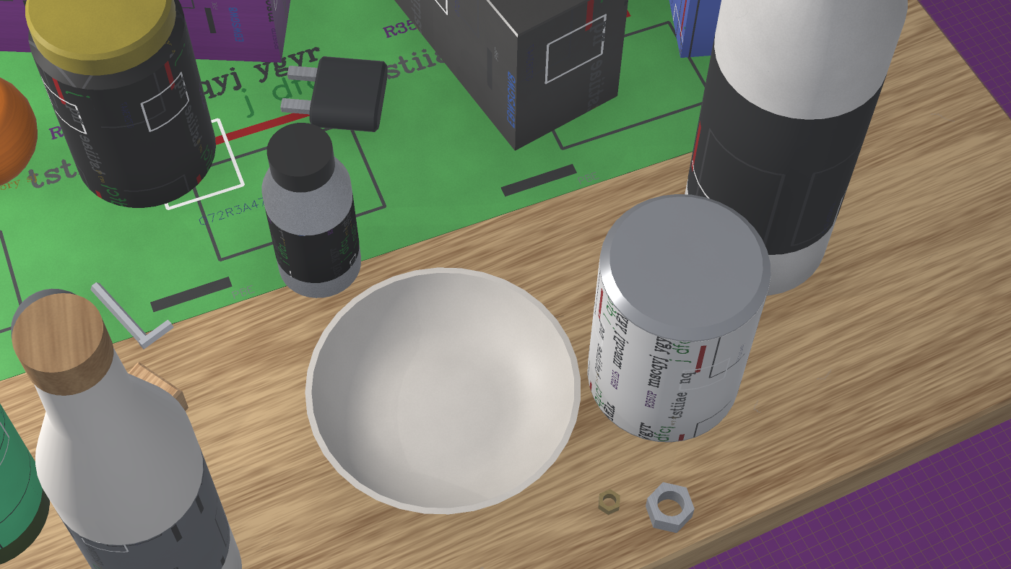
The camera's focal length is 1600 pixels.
Along the viewing direction, how far away is the hex key at (x=128, y=320)? Measure in inches. Roughly is fine. -> 31
Check which of the bottle at (x=117, y=450) and the nut at (x=609, y=495) is farther from the camera. -> nut
Depth to the surface at (x=476, y=460), please. Measure in inches. Roughly is fine. -> 30
Give the depth of the surface at (x=671, y=9) relative to the camera. Measure in inches. Roughly is fine. -> 35
Calculate the distance from the nut at (x=609, y=495) to the bottle at (x=117, y=450). Measure in inches. Roughly is fine. -> 10
